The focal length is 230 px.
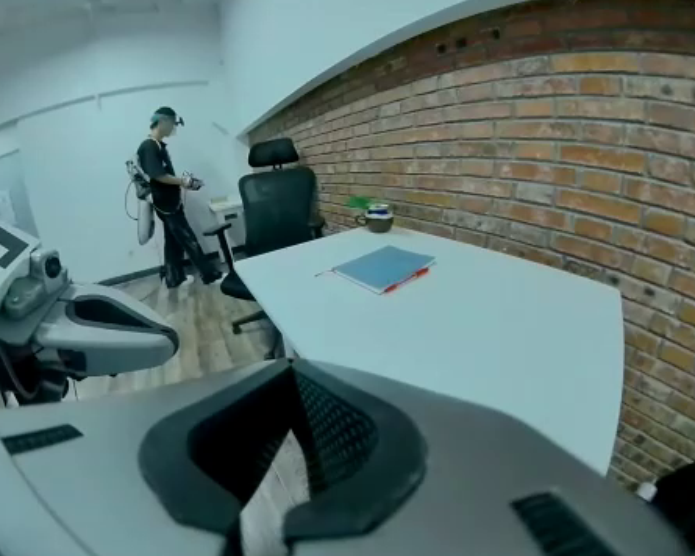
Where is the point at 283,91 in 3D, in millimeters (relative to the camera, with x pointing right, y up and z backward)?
(-353, 1156, -1157)

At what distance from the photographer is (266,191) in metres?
1.424

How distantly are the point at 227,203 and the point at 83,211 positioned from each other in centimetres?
169.7

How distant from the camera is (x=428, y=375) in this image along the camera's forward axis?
30.1cm

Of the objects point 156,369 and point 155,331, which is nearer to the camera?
point 155,331

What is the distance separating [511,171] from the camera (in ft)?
2.032

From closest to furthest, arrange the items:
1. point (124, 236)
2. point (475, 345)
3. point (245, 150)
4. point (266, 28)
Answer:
point (475, 345)
point (266, 28)
point (124, 236)
point (245, 150)

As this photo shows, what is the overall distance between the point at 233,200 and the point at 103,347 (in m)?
2.210

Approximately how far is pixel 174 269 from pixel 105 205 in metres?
1.113

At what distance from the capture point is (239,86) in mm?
1650

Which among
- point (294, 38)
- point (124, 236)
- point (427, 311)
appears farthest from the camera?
point (124, 236)

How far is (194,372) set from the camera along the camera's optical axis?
1.136 meters

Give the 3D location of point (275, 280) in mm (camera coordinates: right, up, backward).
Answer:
(-170, -8, -545)

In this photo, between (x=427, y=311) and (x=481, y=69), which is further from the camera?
(x=481, y=69)

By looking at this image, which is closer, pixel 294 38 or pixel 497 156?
pixel 497 156

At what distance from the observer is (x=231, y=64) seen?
1.635 metres

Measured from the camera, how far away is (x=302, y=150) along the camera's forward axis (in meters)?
1.476

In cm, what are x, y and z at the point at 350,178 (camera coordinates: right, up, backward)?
(2.9, 52.6, -120.1)

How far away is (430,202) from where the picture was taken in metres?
0.885

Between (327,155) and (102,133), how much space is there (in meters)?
2.445

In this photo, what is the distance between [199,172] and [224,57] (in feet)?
4.716

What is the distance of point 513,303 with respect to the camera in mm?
419

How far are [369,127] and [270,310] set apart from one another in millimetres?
961
